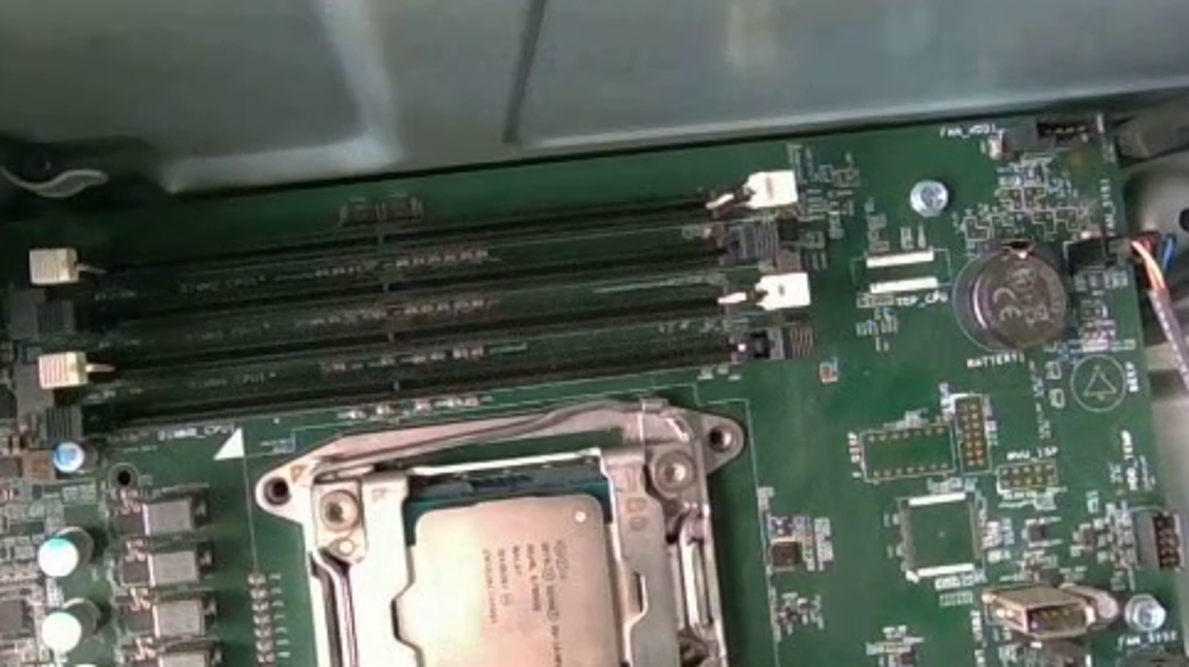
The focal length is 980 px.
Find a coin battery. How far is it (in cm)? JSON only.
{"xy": [1005, 296], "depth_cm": 20.5}
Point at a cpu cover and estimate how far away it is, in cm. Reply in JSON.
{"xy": [678, 591], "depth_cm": 20.1}
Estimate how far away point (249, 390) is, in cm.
20.5
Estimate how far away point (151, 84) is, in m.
0.15
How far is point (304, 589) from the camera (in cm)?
20.4
